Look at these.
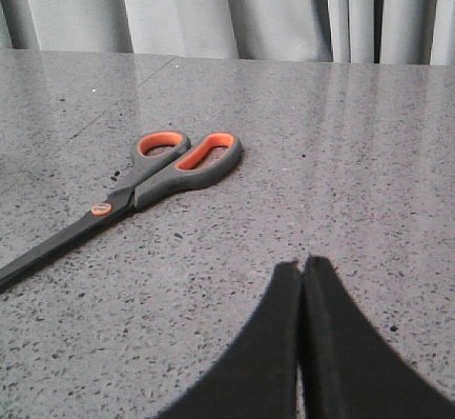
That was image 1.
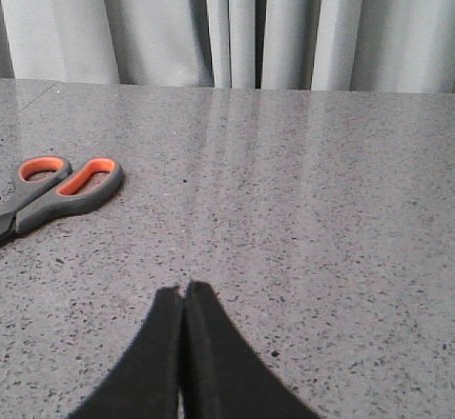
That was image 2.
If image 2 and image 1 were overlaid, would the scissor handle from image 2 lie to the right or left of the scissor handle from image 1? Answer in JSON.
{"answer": "left"}

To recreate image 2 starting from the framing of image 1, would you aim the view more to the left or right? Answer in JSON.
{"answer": "right"}

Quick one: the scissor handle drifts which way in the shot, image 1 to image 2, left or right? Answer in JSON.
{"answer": "left"}

